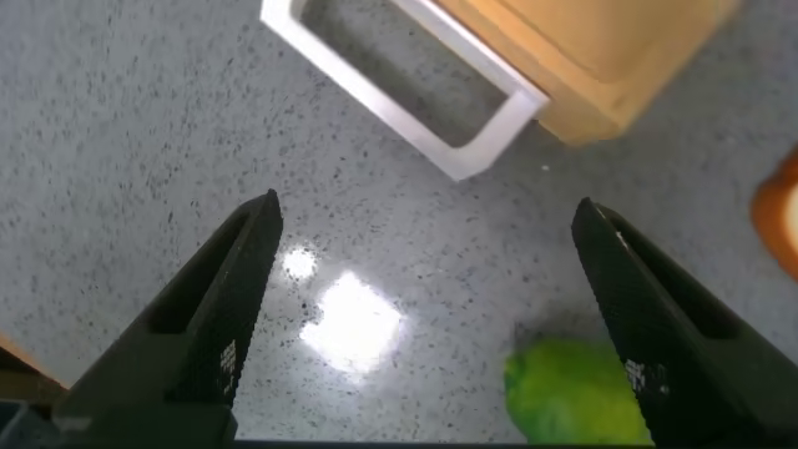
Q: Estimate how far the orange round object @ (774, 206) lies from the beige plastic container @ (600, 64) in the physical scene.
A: 14.8 cm
